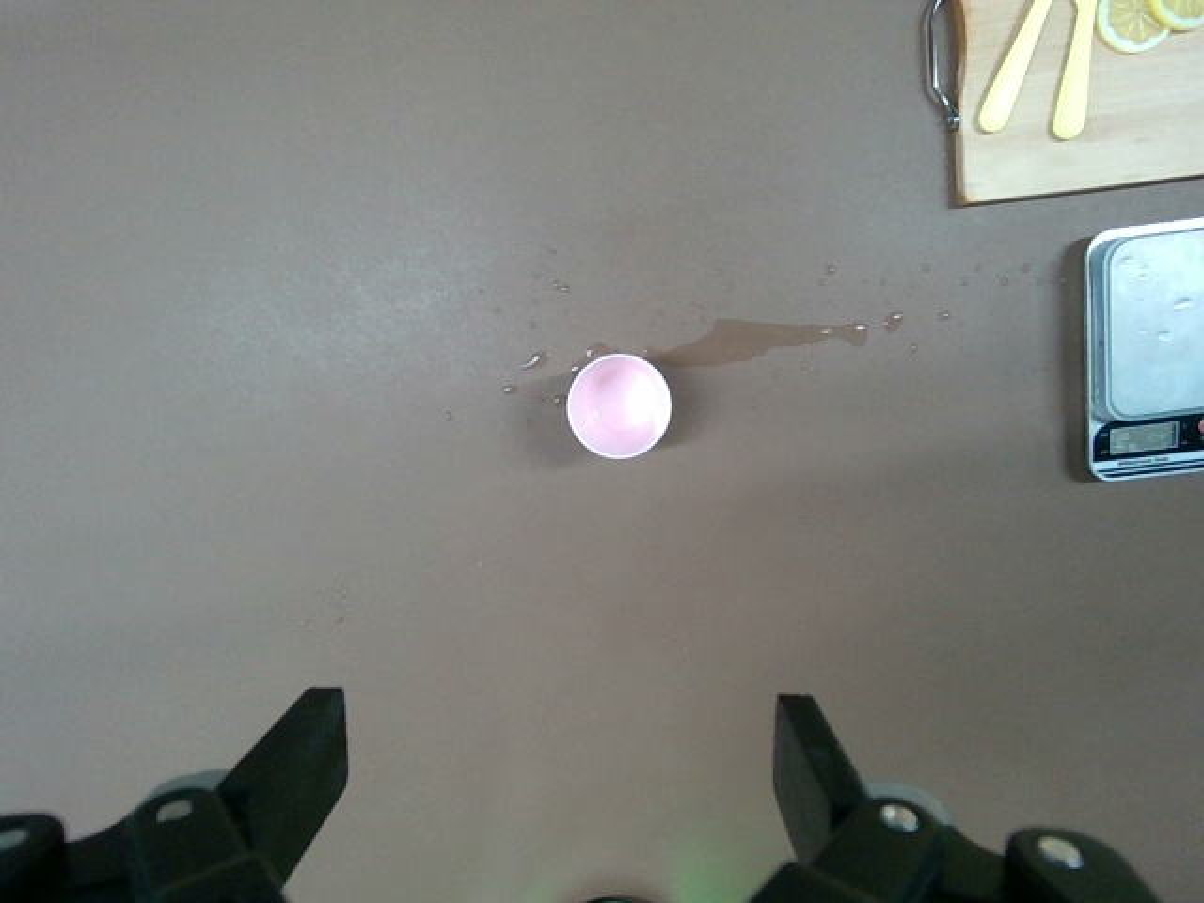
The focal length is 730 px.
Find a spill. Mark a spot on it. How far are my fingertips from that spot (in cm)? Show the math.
Where the fingertips would meet: at (562, 735), depth ≈ 16.4 cm
Spill: at (734, 339), depth ≈ 60.9 cm
Ahead = object depth - fingertip depth = 60.9 - 16.4 = 44.5 cm
Right of the fingertips ≈ 11.6 cm
Down from the fingertips ≈ -16.2 cm
Distance = √(ahead² + right² + down²) = √(44.5² + 11.6² + (-16.2)²) = 48.8 cm
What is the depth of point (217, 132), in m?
0.587
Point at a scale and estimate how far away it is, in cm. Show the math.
Position in the image: (1142, 268)
Edge pixels: (1144, 226), (1144, 476)
Span in the image = 476 - 226 = 250 px
Actual span ≈ 20.1 cm
Distance = focal length × actual span / span in the image = 730 × 20.1 / 250 = 58.7 cm
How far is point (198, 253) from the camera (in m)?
0.604
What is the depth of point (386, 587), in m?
0.653
